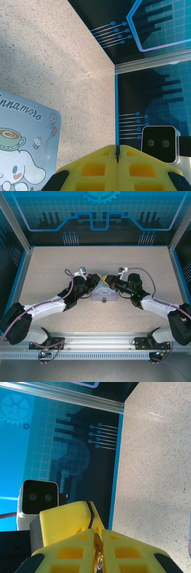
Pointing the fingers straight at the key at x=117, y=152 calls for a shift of 0.00 metres left and 0.01 metres up.
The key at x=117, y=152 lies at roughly 0.08 metres from the camera.
